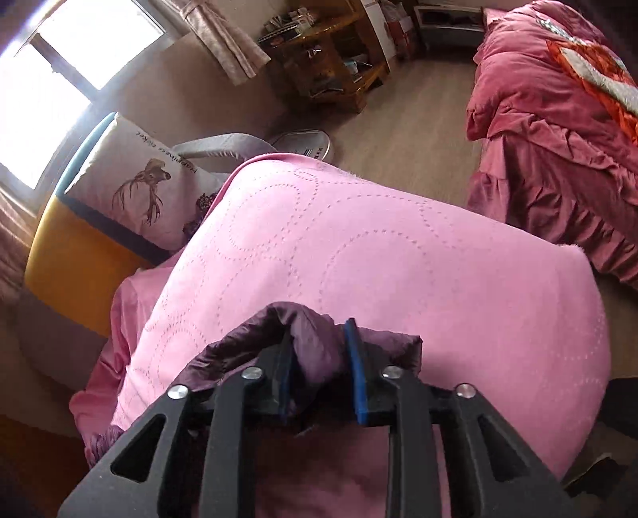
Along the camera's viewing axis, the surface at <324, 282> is 21 centimeters out.
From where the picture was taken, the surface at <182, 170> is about 70 centimeters away.
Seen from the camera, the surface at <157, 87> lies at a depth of 74 centimeters.
